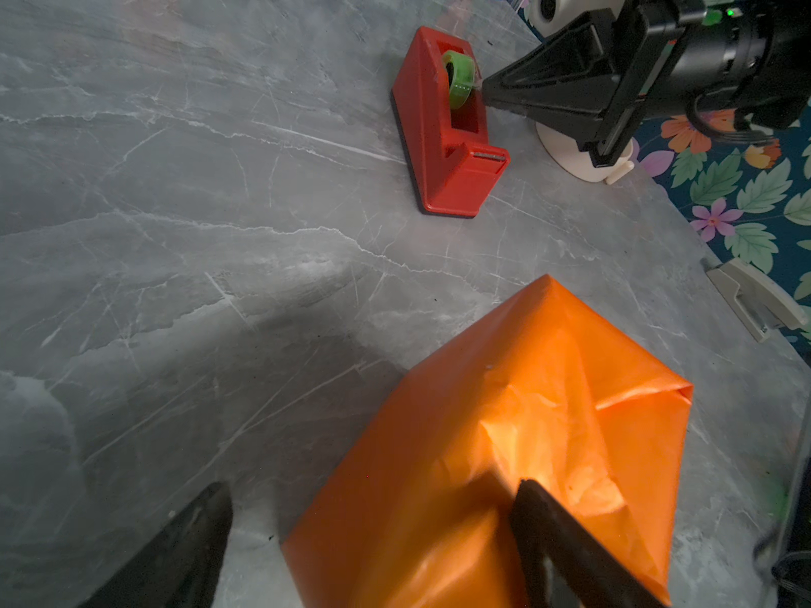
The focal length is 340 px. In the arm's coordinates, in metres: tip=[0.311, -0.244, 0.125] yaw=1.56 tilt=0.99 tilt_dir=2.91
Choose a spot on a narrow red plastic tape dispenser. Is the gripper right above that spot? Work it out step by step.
Narrow red plastic tape dispenser: at (450, 152)
Spot straight below the gripper: (304, 503)
Offset right in the image ≈ 0.092 m
Offset up in the image ≈ 0.245 m
Image right, in the arm's axes = (cos(yaw), sin(yaw)) = (cos(1.56), sin(1.56)) = (0.011, 1.000)
Image up, in the arm's axes = (-sin(yaw), cos(yaw)) = (-1.000, 0.011)
Move = offset right * image right + offset up * image up = 0.092 * (0.011, 1.000) + 0.245 * (-1.000, 0.011) = (-0.244, 0.095) m
New position = tip + move = (0.311, -0.244) + (-0.244, 0.095) = (0.067, -0.149) m
Length of the move = sqrt((-0.244)^2 + 0.095^2) = 0.262 m
Lined up (within 0.02 m)? 0.262 >= 0.02, so no
